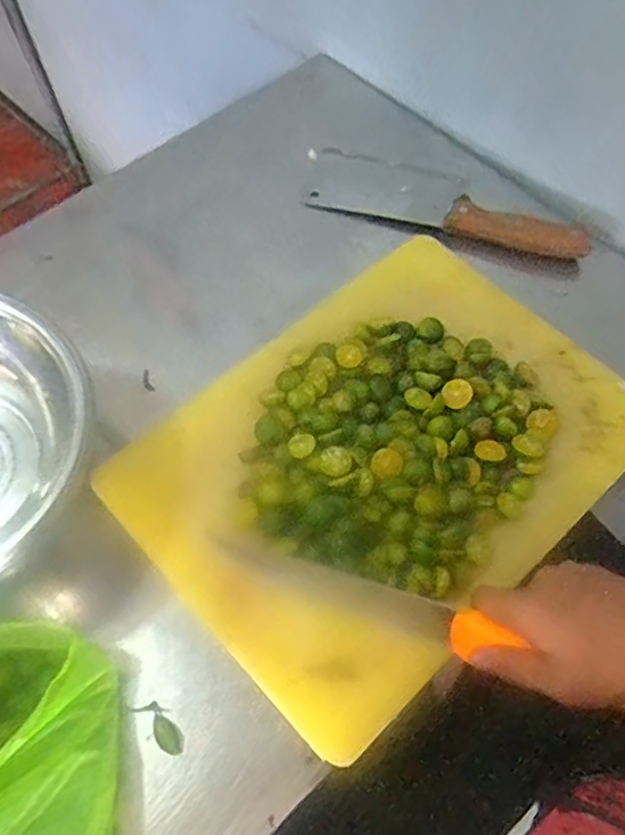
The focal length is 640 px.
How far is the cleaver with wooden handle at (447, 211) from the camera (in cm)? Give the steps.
Edge pixels: (310, 175), (589, 237)
True size ≈ 29.6 cm
Size in the image = √((589 - 310)² + (237 - 175)²) = 286 px
Depth = focal length × true size / size in the image = 640 × 29.6 / 286 = 66.2 cm
